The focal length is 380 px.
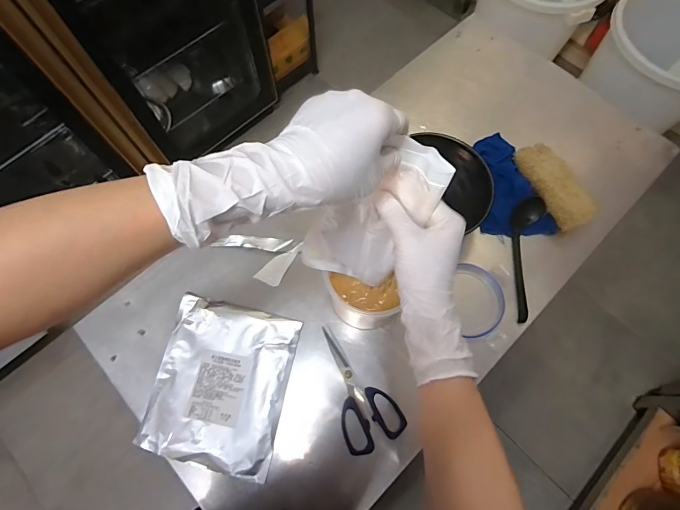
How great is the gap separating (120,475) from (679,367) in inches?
80.33

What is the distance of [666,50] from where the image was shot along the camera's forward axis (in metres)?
1.525

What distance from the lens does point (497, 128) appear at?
0.757m

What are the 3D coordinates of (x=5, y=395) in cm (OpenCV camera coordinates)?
(-119.3, 50.2, 135.7)

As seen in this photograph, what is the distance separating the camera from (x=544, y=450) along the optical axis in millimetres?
1356

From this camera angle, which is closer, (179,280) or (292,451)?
(292,451)

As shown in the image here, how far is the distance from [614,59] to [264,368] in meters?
1.463

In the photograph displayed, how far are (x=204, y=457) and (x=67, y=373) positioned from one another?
4.008 ft

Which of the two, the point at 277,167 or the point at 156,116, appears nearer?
the point at 277,167

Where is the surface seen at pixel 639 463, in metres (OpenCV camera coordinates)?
(0.937, 0.652, 1.192)

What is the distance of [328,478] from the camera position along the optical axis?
21.37 inches

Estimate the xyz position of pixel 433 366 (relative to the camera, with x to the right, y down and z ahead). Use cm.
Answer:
(7.8, 9.2, 31.6)

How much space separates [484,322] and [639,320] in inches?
50.05

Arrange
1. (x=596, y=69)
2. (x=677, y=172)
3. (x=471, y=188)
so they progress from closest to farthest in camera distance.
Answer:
1. (x=471, y=188)
2. (x=596, y=69)
3. (x=677, y=172)

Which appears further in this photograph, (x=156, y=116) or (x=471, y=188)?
(x=156, y=116)

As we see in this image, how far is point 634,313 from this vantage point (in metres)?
1.492

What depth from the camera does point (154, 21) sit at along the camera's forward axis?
4.305 feet

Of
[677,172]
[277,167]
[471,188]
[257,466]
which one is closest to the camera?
[277,167]

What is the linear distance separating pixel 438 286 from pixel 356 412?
32.0 centimetres

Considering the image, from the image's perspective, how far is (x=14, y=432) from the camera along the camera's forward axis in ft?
4.380

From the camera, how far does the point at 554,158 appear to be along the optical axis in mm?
667

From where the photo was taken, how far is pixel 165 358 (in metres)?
0.589

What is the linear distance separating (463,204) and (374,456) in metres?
0.407
